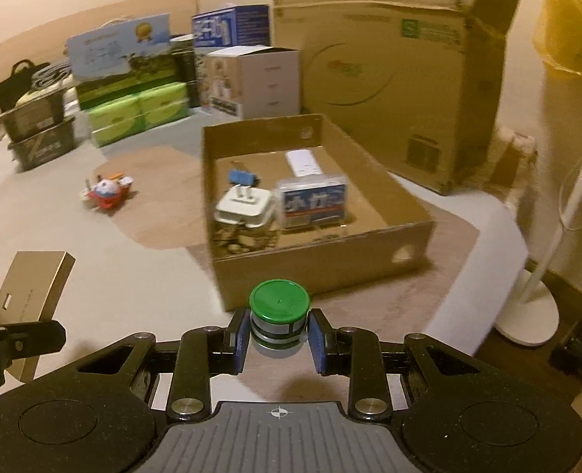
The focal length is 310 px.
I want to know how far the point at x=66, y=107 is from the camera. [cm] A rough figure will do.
62 centimetres
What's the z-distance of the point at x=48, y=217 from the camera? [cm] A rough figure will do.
41 centimetres
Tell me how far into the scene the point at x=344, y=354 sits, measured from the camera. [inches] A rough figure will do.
4 inches
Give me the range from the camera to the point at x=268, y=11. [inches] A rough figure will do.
22 inches
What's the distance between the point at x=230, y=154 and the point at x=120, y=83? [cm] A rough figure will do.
42 centimetres
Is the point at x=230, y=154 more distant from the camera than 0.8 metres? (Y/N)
N
